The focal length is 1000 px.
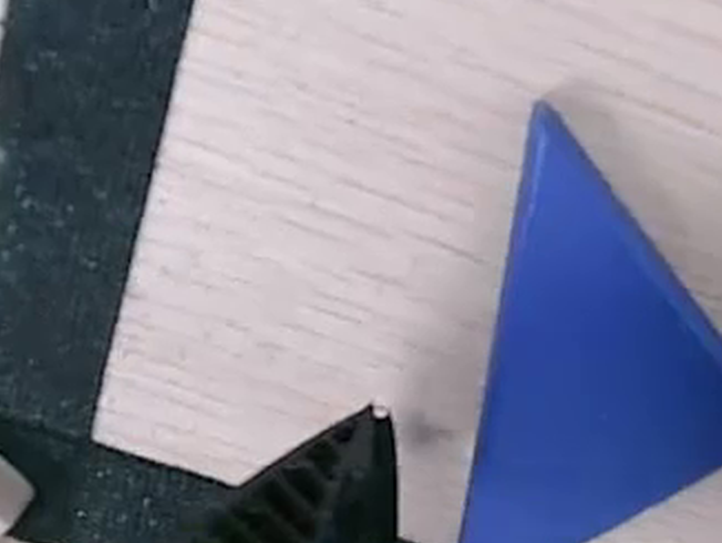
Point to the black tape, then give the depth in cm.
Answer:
[98, 80], 11.2 cm

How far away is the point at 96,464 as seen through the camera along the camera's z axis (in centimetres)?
13.4

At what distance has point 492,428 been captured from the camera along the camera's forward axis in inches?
4.53

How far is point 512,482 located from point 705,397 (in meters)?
0.025

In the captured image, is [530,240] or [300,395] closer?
[530,240]

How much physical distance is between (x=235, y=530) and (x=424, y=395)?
31mm

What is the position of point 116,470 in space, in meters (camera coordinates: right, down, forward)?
(-0.032, 0.026, 0.134)

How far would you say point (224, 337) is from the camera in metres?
0.124

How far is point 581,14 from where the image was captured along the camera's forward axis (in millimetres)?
102

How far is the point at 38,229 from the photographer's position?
12.1 cm

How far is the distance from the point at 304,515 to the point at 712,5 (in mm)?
68

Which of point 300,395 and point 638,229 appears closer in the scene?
point 638,229

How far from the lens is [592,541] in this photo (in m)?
0.131

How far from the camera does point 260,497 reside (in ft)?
0.358

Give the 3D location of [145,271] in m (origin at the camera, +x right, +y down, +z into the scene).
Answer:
(-0.025, 0.000, 0.121)

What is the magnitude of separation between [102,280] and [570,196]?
0.056m

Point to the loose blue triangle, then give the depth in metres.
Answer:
(596,344), 0.109 metres

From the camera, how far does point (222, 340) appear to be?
0.124 metres
